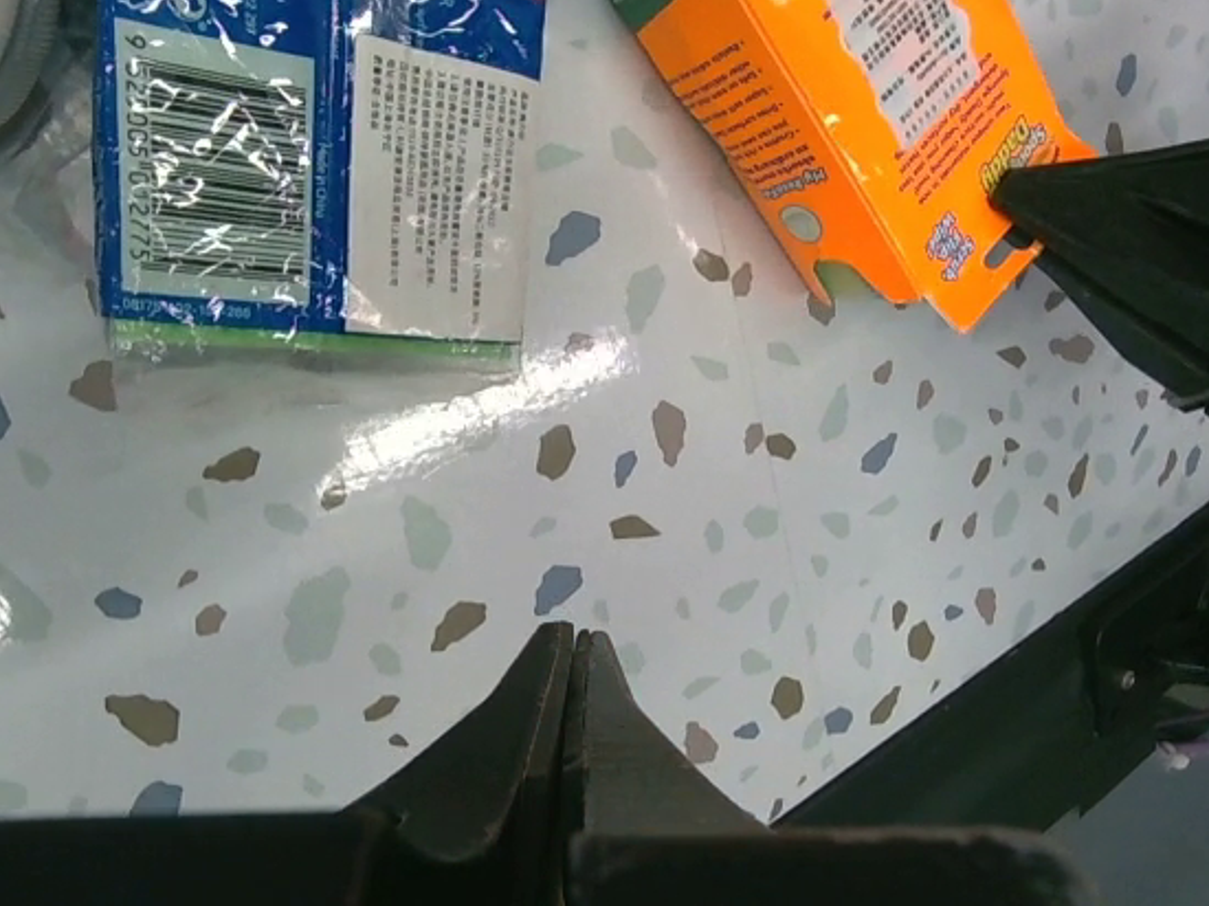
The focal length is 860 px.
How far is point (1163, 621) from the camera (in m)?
0.426
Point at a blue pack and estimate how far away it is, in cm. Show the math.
Location: (315, 128)
Endpoints: (98, 152), (531, 158)
Apparent span = √((531 − 98)² + (158 − 152)²) = 433 px
Actual span ≈ 7.1 cm
Depth = focal length × actual span ÷ apparent span = 860 × 7.1 ÷ 433 = 14.1 cm
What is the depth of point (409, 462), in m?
0.230
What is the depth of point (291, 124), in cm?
13.9
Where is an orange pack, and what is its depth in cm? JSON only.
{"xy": [867, 95], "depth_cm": 21.7}
